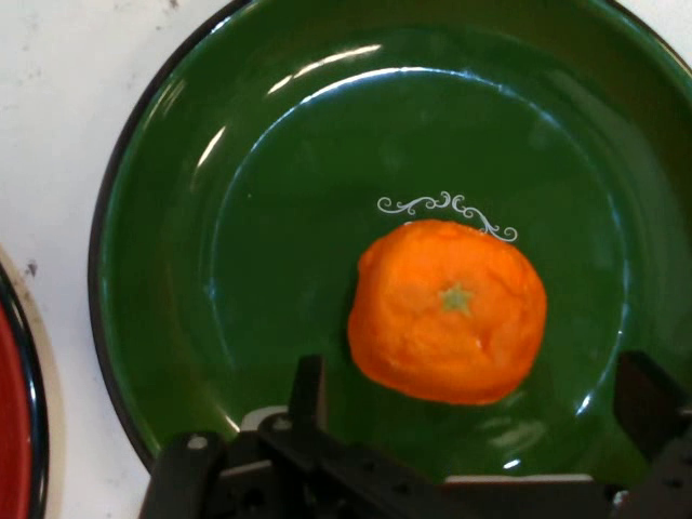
Point to the orange.

column 449, row 311

